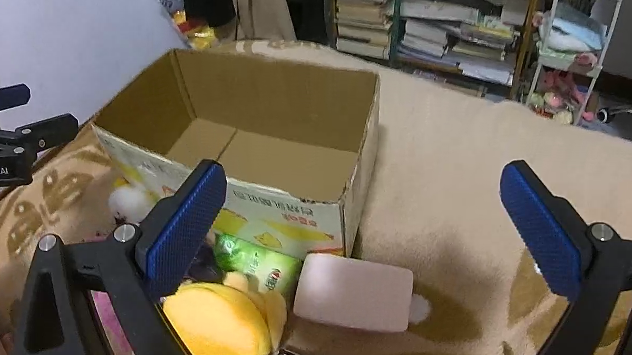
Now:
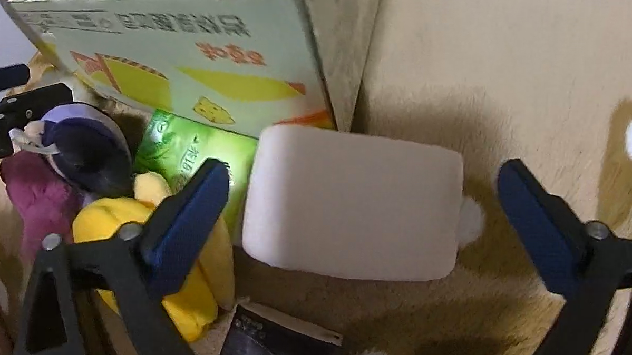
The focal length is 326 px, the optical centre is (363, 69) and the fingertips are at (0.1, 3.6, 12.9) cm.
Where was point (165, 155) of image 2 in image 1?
[234, 261]
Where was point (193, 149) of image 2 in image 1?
[255, 260]
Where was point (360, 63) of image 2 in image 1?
[358, 219]
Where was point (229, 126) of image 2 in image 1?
[277, 248]
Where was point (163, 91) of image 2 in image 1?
[235, 225]
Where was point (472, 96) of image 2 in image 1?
[427, 238]
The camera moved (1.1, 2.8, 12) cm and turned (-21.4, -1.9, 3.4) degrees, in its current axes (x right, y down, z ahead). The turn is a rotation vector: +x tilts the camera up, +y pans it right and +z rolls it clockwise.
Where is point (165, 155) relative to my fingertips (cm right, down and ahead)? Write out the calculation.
Match in image 1: (234, 261)
Lens distortion: large, but it mostly cancels out here
With the camera's turn undone = (234, 261) rotated by (21.4, 1.9, -3.4) degrees = (269, 126)
Disparity in x = 269 - 165 = 104 px
Pixels from centre = 269 - 363 = -94 px
Depth = (focal length * move right - pixels from centre * move ahead) / disparity = (326 * 1.1 - (-94) * 12) / 104 = (358.6 - (-1128)) / 104 = 1486.6 / 104 = 14.3 cm
Right of the camera ~ -10.4 cm
Down from the camera ~ 4.5 cm
Offset = (right, down, depth) - fingertips = (-10.4, 4.5, 14.3) - (0.1, 3.6, 12.9) = (-10.5, 0.9, 1.4) cm
Is that point where the fingertips would close? no
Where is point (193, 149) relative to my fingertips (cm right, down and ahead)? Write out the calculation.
Match in image 1: (255, 260)
Lens distortion: large, but it mostly cancels out here
With the camera's turn undone = (255, 260) rotated by (21.4, 1.9, -3.4) degrees = (287, 124)
Disparity in x = 287 - 193 = 94 px
Pixels from centre = 287 - 363 = -76 px
Depth = (focal length * move right - pixels from centre * move ahead) / disparity = (326 * 1.1 - (-76) * 12) / 94 = (358.6 - (-912)) / 94 = 1270.6 / 94 = 13.5 cm
Right of the camera ~ -8.0 cm
Down from the camera ~ 3.8 cm
Offset = (right, down, depth) - fingertips = (-8.0, 3.8, 13.5) - (0.1, 3.6, 12.9) = (-8.1, 0.2, 0.6) cm
Is that point where the fingertips would close? no
